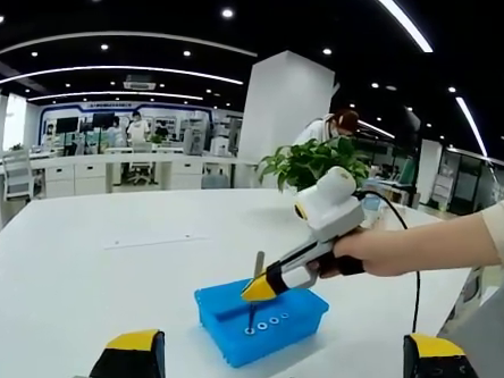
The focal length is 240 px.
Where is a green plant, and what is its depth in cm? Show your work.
Pixel: (297, 166)
Edges: (264, 168), (357, 160)
Size in pixels = sqrt((357 - 264)**2 + (168 - 160)**2) = 93 px
Real size ~ 33.3 cm
Distance = focal length * real size / size in pixels = 240 * 33.3 / 93 = 85.9 cm
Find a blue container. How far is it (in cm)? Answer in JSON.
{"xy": [229, 319], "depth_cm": 34.5}
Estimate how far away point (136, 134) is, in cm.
404.0
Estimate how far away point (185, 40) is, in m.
2.795
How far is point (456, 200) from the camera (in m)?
4.574
